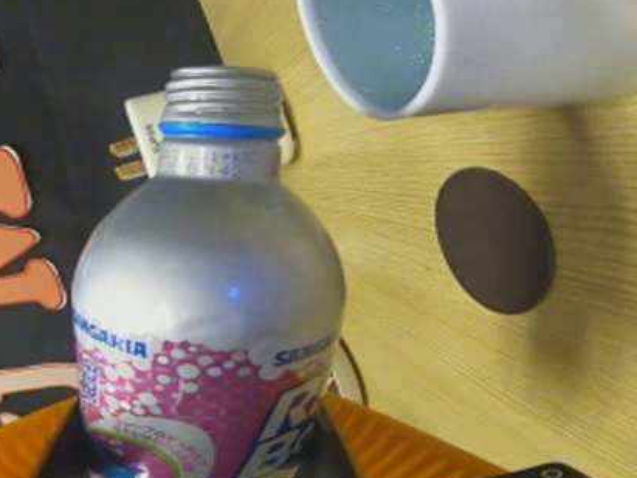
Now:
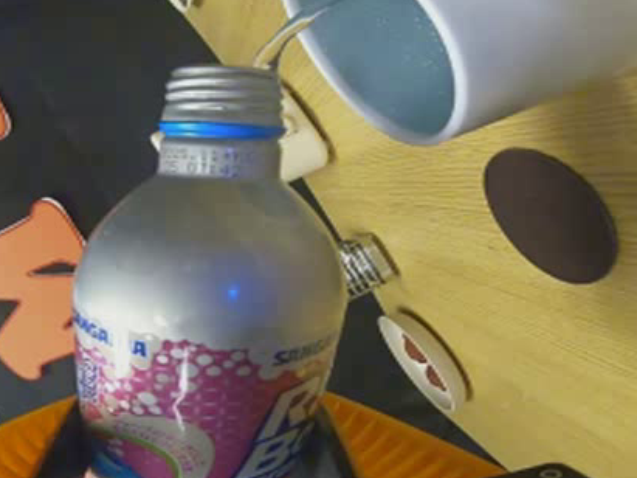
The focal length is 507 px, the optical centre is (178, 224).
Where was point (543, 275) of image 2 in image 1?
[471, 301]
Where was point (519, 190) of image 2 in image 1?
[470, 211]
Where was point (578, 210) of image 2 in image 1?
[524, 238]
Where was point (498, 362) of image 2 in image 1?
[408, 388]
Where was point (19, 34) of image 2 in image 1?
out of view
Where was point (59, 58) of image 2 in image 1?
[59, 15]
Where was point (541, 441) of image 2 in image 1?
hidden
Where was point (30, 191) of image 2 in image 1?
out of view
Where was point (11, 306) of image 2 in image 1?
out of view
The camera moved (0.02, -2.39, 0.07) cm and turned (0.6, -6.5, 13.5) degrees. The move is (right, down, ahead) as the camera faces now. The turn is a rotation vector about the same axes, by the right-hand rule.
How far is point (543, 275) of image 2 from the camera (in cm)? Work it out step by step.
Same point in image 1: (471, 301)
Lens distortion: too large to triangulate
Depth ≈ 23.5 cm
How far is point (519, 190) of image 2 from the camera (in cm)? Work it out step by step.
Same point in image 1: (470, 211)
Lens distortion: too large to triangulate
Depth ≈ 21.9 cm
